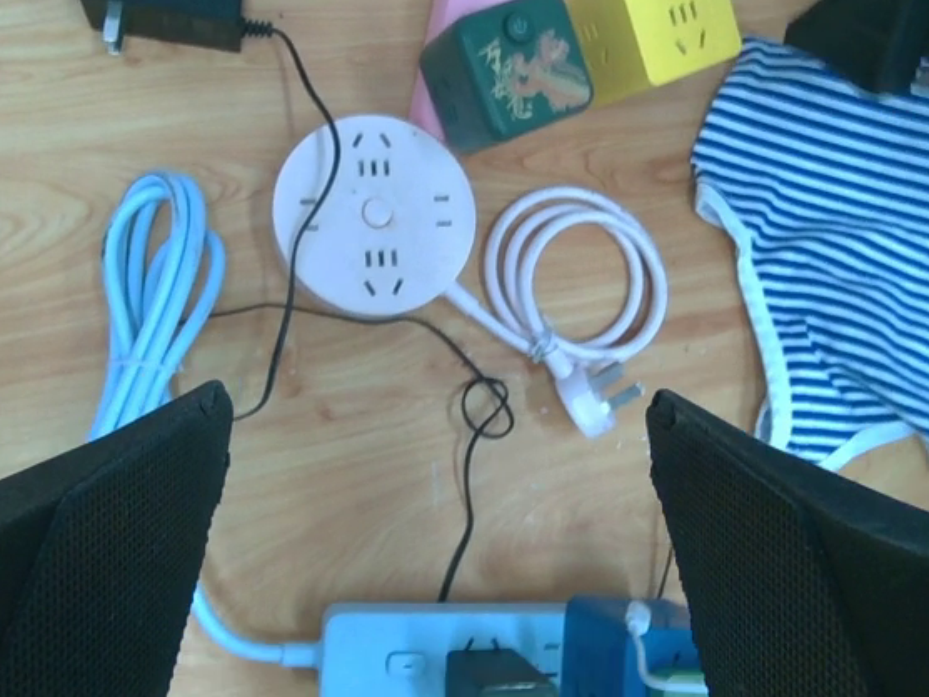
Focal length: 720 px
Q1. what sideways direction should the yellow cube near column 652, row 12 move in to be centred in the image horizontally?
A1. left

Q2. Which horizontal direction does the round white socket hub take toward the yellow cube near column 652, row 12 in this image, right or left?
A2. right

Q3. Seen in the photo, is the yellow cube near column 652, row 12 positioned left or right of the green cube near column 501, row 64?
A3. right

